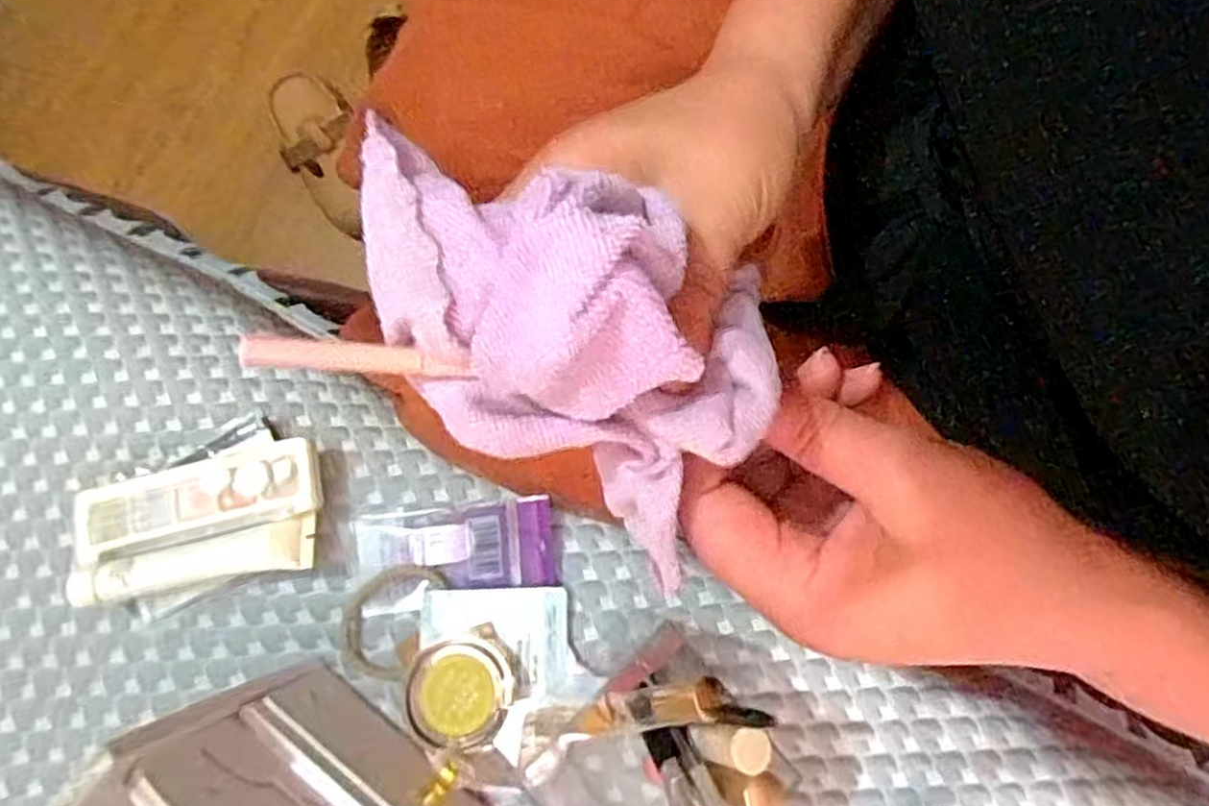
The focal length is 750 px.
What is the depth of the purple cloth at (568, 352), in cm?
18.6
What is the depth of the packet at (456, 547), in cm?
37.1
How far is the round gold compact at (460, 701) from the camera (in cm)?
34.5
